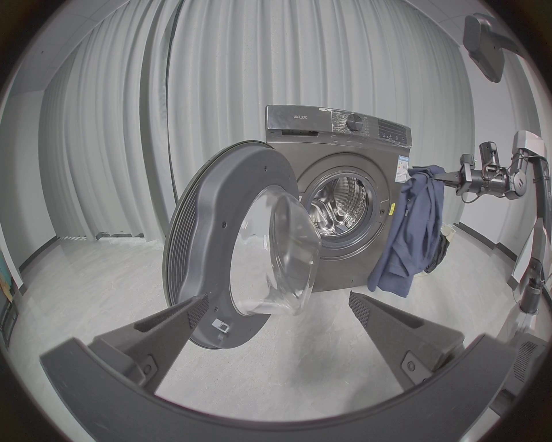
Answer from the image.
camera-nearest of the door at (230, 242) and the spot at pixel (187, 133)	door at (230, 242)
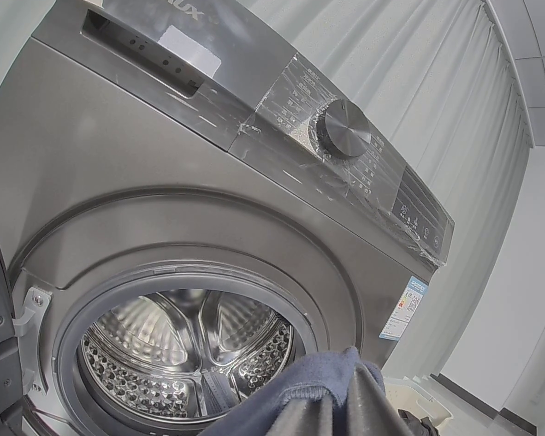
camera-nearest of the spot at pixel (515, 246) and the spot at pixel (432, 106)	spot at pixel (432, 106)
